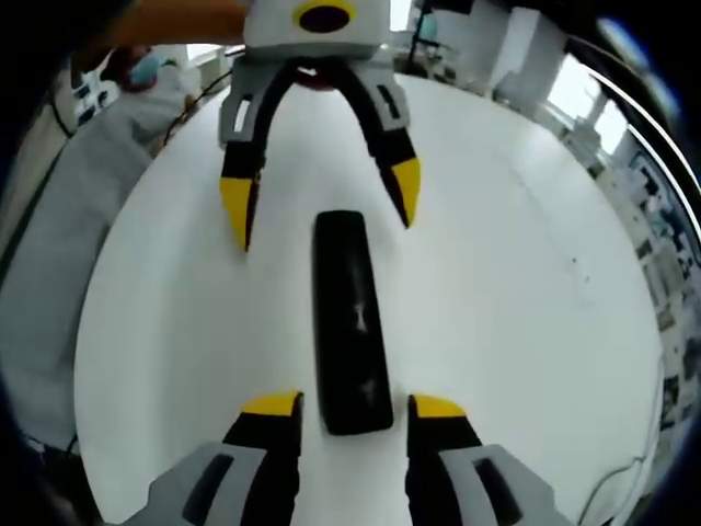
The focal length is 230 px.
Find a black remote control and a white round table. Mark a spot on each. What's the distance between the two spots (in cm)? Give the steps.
Black remote control: at (351, 318), depth ≈ 13.1 cm
White round table: at (515, 275), depth ≈ 17.4 cm
Gap in the image plane ≈ 15.2 cm
Depth gap = 17.4 − 13.1 = 4.3 cm
Distance = √(gap in the image plane² + depth gap²) = √(15.2² + 4.3²) = 15.8 cm
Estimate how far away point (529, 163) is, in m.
0.30
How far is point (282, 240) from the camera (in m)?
0.17
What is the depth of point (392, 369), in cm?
13.4
